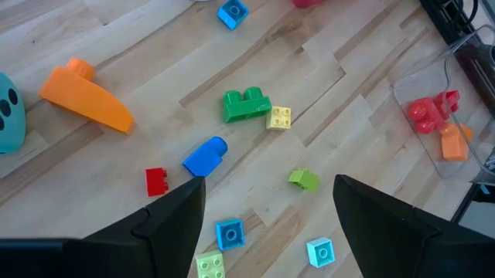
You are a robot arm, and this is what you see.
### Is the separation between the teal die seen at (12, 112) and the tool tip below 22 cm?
No

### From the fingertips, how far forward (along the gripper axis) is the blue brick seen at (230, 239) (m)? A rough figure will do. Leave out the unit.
0.16

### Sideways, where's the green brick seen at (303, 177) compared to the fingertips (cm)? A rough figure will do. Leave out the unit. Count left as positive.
-7

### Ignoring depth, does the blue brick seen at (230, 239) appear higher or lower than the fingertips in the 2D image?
Lower

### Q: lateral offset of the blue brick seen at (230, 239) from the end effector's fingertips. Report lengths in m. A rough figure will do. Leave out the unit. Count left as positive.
0.03

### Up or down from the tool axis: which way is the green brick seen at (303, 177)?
down

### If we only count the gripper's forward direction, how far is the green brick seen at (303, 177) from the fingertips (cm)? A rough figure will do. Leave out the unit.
22

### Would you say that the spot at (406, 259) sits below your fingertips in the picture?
Yes

